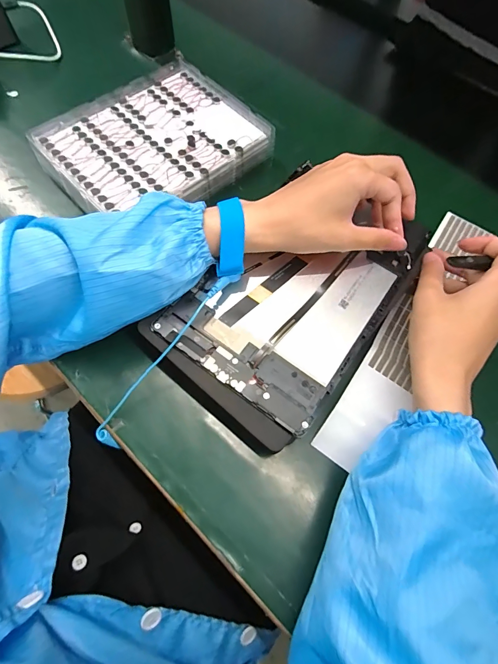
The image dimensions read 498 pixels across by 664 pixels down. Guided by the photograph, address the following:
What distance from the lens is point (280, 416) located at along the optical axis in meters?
0.264

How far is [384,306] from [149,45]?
47.5cm

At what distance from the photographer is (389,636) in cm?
18.4

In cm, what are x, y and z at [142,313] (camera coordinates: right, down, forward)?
(-8.5, -1.5, 27.8)

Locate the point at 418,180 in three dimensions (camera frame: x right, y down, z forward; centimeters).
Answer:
(24.9, -22.3, 51.7)

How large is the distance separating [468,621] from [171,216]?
316 mm

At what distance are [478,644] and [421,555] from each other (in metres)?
0.053

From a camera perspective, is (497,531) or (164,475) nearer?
(497,531)

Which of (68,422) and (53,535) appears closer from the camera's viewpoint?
(53,535)

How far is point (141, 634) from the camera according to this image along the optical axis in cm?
32.9

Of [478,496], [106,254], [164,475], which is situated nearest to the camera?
[478,496]

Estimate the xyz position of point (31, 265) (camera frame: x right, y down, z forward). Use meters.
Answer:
(-0.164, -0.050, 0.264)

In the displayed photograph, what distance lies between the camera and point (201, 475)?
0.913ft

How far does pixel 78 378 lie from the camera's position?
0.308 metres

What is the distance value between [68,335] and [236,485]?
0.180 metres

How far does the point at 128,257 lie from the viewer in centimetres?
25.6

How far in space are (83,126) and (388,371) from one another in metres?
0.410

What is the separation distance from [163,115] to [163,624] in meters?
0.539

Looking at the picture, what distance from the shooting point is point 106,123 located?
1.292 feet

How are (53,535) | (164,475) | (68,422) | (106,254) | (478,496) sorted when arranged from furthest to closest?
(68,422)
(53,535)
(164,475)
(106,254)
(478,496)

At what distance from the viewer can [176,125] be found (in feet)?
1.307

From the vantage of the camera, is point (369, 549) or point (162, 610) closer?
point (369, 549)

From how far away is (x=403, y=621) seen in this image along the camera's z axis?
182 millimetres
